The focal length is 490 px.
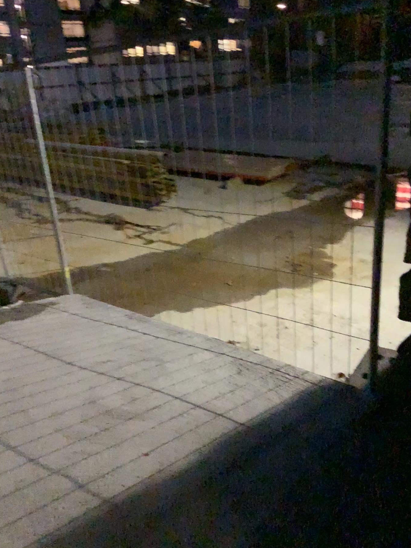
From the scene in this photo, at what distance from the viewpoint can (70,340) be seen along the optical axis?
3.13 m

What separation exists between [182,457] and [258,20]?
1.92 m

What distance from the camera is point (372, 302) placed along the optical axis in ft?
8.11

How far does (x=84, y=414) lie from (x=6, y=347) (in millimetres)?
1052

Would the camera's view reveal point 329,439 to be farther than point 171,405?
No

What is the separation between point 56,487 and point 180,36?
2.15 meters

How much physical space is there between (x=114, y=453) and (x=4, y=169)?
271 centimetres

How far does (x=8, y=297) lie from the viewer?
4.05m

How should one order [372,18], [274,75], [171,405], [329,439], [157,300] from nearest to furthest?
[372,18], [329,439], [274,75], [171,405], [157,300]

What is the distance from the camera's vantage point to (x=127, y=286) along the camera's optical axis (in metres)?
4.46

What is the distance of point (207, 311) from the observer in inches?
150

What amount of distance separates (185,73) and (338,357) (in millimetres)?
1925

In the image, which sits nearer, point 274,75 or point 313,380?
point 274,75

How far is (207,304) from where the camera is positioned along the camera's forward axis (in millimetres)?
3911

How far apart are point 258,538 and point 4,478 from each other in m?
1.10

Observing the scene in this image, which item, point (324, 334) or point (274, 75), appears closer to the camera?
point (274, 75)

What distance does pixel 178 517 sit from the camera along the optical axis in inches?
68.8

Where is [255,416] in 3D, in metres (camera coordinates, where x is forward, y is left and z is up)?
(2.22, -0.23, -0.65)

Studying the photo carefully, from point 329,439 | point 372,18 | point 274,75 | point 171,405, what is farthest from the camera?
point 171,405

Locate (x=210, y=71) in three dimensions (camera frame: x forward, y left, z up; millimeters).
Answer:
(2406, -23, 1006)

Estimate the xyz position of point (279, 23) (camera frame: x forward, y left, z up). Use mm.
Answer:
(2094, -316, 1082)

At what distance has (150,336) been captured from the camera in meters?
3.05

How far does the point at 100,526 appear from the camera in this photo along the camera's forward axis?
1749 mm
